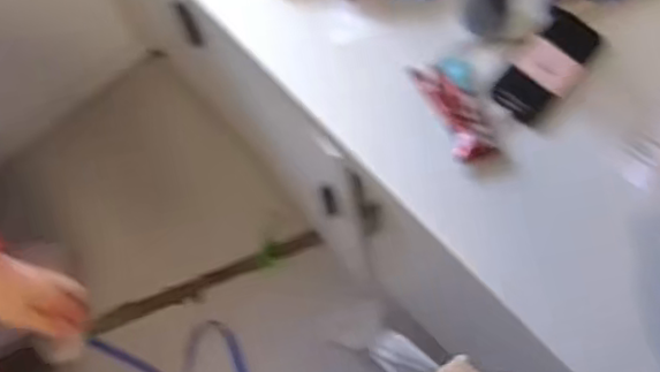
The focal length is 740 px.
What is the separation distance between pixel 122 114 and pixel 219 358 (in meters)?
0.63

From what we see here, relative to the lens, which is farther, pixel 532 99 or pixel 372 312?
pixel 372 312

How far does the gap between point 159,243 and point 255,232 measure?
0.23 m

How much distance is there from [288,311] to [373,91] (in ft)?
2.75

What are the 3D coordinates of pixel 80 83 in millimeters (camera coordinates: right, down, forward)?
(-576, -236, 1781)

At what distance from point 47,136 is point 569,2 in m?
1.34

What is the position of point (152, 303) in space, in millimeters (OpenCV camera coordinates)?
(-386, 258, 1643)

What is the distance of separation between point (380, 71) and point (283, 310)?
0.84 meters

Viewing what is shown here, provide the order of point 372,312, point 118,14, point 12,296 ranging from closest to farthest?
1. point 12,296
2. point 372,312
3. point 118,14

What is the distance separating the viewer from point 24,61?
1764mm

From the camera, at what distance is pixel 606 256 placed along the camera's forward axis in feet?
2.56

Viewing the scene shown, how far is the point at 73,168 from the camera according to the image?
1828 millimetres

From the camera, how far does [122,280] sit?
1.86 m

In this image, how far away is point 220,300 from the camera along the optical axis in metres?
1.64

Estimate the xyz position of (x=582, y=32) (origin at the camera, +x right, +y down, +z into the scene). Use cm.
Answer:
(29.9, -18.2, 86.6)

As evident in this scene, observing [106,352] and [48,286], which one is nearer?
[48,286]

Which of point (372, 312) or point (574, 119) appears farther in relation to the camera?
point (372, 312)

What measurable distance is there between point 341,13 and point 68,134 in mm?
1107

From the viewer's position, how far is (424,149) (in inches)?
32.34

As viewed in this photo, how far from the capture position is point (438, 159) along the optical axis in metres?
0.82

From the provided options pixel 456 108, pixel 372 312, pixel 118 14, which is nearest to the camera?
pixel 456 108

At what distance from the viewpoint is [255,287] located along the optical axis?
1.63 metres

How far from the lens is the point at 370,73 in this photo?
2.852 ft
